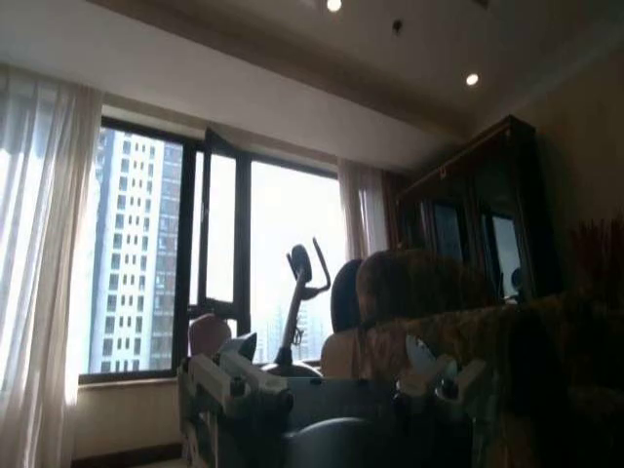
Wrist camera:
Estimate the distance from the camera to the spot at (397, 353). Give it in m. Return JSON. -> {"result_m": 1.10}
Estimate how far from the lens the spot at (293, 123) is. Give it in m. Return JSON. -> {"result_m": 3.31}
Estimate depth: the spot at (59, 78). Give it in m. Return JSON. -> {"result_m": 2.74}
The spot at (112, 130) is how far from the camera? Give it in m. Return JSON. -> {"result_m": 3.08}
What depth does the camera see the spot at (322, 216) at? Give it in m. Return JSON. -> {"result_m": 3.98}
